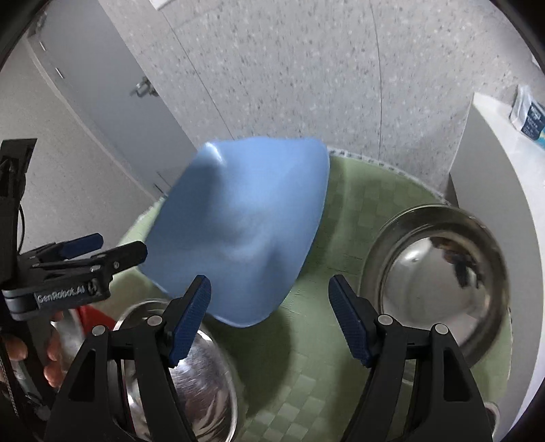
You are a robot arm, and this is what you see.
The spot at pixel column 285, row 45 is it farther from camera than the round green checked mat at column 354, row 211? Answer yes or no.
yes
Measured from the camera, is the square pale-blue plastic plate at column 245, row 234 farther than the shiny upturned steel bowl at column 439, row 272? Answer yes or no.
yes
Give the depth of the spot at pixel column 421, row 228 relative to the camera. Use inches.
~6.0 in
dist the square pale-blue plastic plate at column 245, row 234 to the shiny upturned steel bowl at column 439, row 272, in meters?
~0.192 m
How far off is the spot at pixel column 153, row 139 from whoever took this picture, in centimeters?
~103.9 cm
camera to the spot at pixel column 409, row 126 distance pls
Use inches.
~21.0 in
